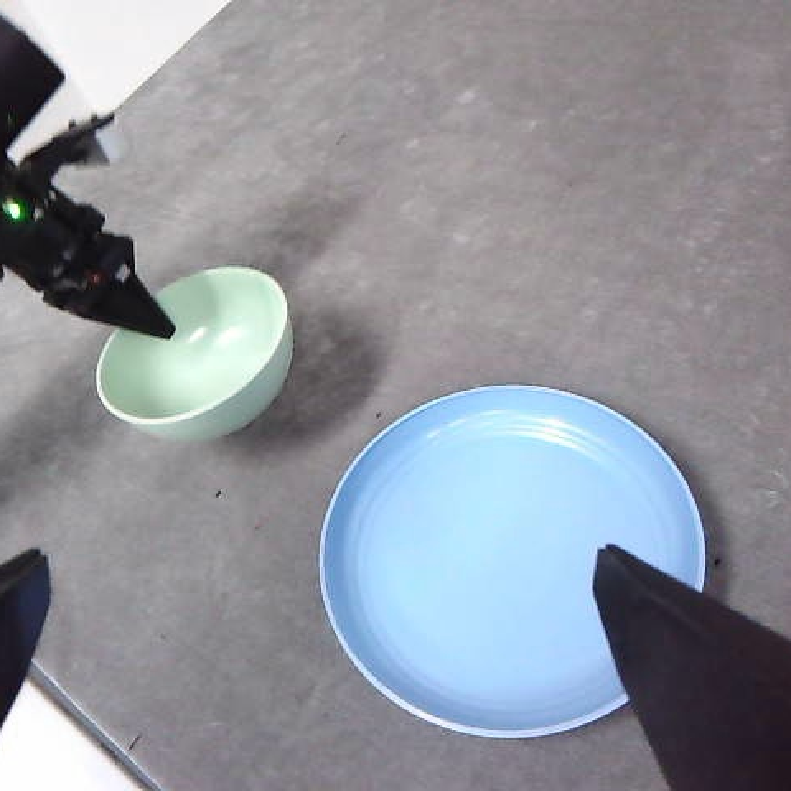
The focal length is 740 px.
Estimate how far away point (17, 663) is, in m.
0.112
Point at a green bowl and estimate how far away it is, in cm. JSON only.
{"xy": [193, 386], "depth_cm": 53.7}
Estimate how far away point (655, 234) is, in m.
0.513
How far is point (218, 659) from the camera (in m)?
0.435
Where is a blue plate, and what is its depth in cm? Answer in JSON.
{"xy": [470, 518], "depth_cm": 42.9}
